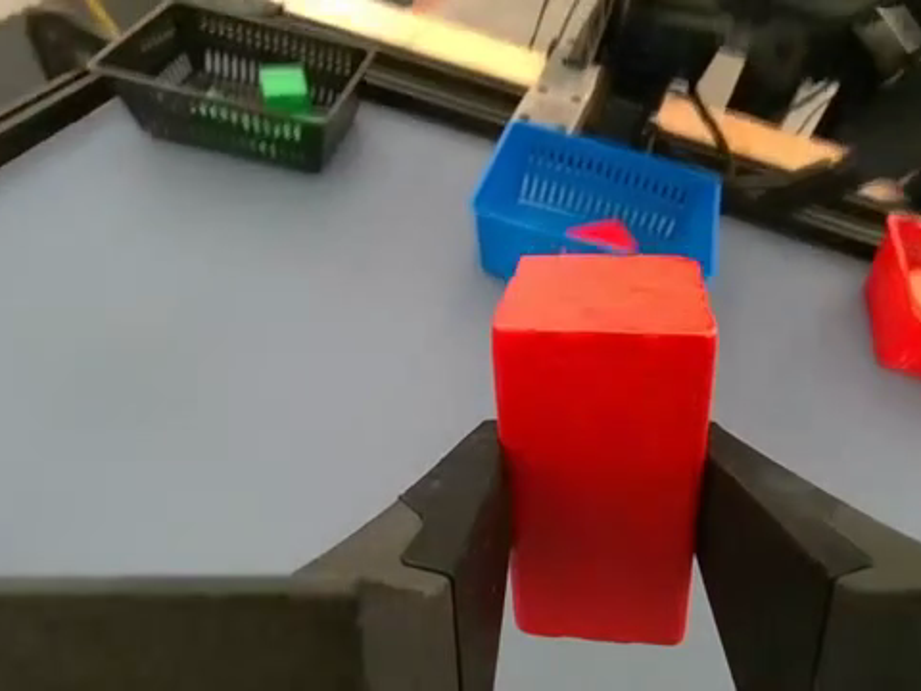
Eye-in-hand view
Horizontal centring requires the red block located at [605, 336] to move toward the left.
In this photo, the way the green block located at [281, 77] must go, left or right, to reach the red block located at [605, 336] is right.
In terms of distance from the viewer, the red block located at [605, 336] is, compared with the green block located at [281, 77], closer.
In this shot, the vertical image direction of the red block located at [605, 336] with respect to the green block located at [281, 77] is down.
